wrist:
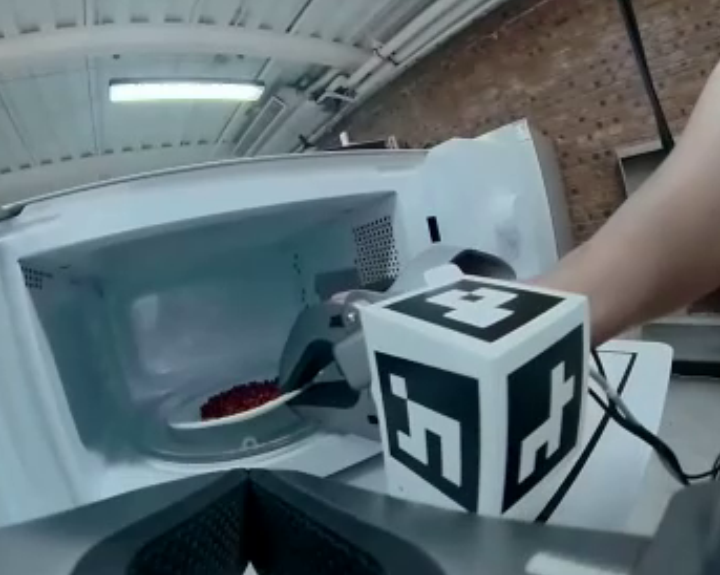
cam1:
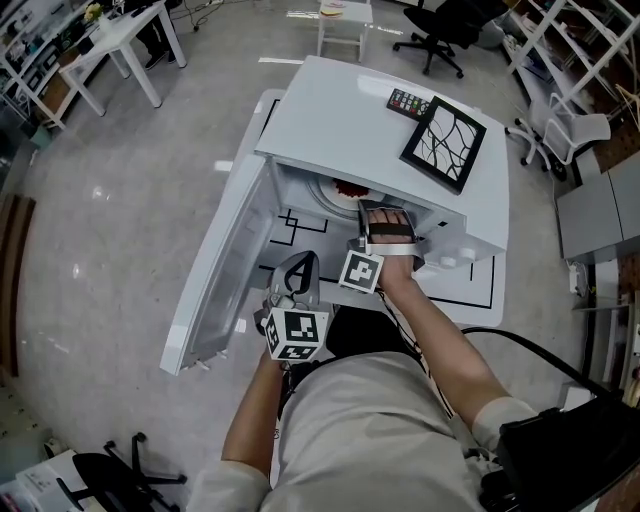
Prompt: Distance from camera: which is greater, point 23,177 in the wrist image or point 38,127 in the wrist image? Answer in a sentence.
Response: Point 23,177 in the wrist image lies farther out.

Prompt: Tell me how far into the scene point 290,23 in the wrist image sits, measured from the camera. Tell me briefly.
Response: 6.7 ft, roughly.

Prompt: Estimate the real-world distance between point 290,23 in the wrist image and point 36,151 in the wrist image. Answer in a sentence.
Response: They're about 8.8 ft apart.

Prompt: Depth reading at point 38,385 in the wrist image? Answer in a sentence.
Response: The depth is 0.4 ft.

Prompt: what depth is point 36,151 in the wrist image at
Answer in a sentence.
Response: It's roughly 6.3 ft from the lens.

